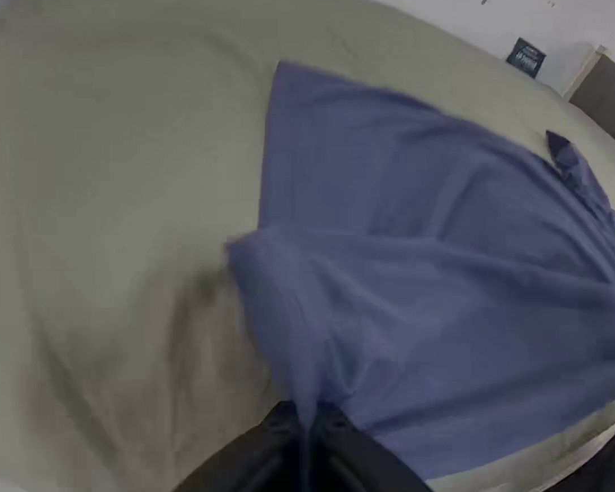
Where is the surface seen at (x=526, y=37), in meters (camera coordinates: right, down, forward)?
(0.865, -0.859, 0.911)

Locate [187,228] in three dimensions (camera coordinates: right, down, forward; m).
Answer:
(-0.066, -0.010, 0.170)

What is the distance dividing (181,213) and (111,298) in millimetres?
62

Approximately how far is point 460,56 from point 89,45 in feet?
2.50

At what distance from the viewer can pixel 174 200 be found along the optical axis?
0.18 meters

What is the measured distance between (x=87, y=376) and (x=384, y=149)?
25.9 centimetres

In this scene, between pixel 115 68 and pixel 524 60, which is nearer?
pixel 115 68

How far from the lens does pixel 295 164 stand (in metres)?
0.22

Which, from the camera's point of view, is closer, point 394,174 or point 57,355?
point 57,355

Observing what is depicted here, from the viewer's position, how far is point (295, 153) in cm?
22.9

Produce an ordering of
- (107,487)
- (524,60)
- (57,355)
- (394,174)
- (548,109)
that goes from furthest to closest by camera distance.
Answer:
1. (524,60)
2. (548,109)
3. (394,174)
4. (57,355)
5. (107,487)

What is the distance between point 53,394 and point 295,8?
648mm

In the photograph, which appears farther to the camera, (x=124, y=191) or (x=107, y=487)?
(x=124, y=191)

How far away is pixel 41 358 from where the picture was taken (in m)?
0.11

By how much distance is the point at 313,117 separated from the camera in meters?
0.26

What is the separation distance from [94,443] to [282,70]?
33.8 centimetres

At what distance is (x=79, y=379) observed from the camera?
4.54 inches

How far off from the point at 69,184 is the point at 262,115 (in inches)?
6.01

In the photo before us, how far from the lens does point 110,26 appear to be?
0.30 meters

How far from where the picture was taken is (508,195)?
277 millimetres

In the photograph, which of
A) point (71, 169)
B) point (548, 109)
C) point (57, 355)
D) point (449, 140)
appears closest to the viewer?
point (57, 355)

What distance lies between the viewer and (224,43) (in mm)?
313

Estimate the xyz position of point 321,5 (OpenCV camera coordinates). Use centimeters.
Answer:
(2.8, -51.9, 56.5)
